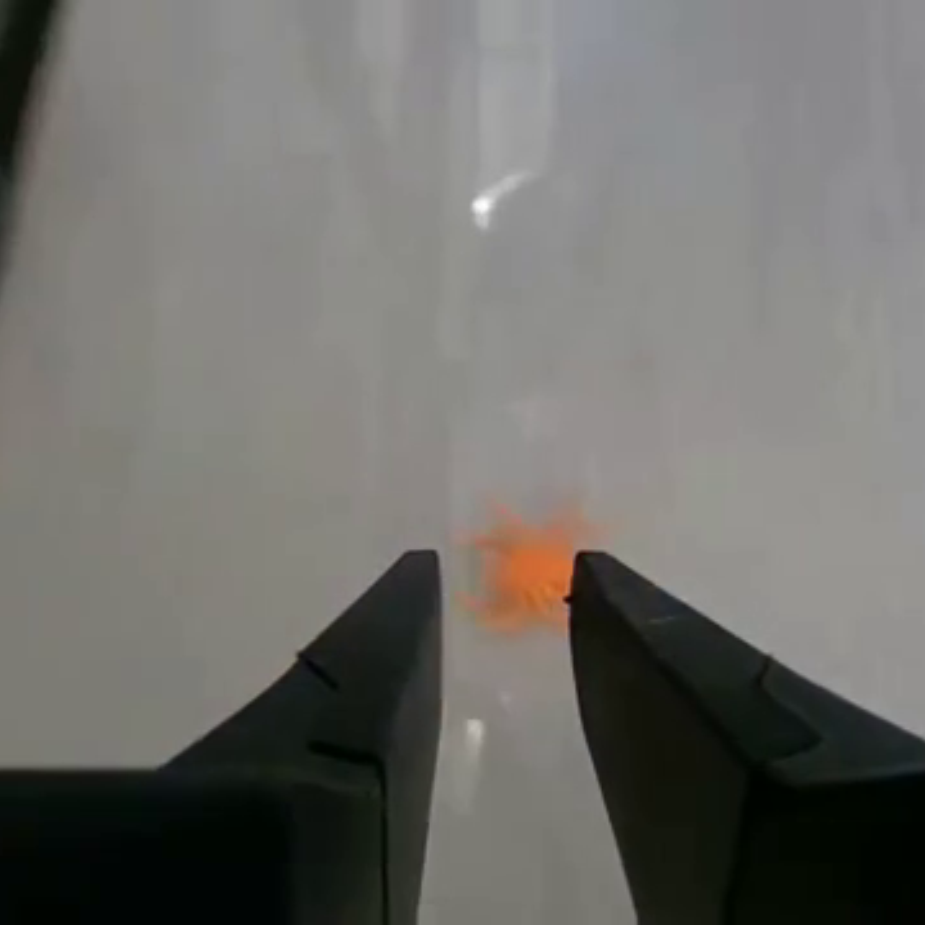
Question: By how much should the gripper move forward to bring its tips level with the orange spider at <528, 553> (metres)? Roughly is fine.
Answer: Estimated 0.07m.

Question: Would the tool's pointing direction hit within 0.012m of the orange spider at <528, 553>?
Answer: no

